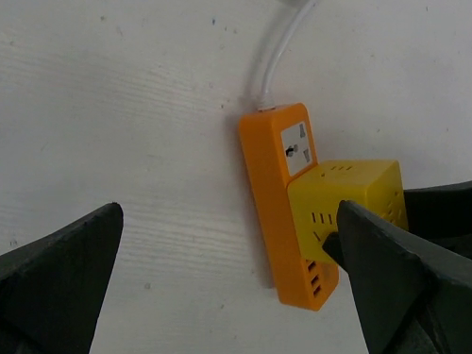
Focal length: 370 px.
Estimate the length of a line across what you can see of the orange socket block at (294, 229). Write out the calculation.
Real span ≈ 15.1 cm
Edges: (270, 111), (311, 308)
Span in pixels = √((311 - 270)² + (308 - 111)²) = 201 px
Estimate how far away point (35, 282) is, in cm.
8.7
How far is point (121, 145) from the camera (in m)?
0.252
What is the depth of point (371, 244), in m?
0.110
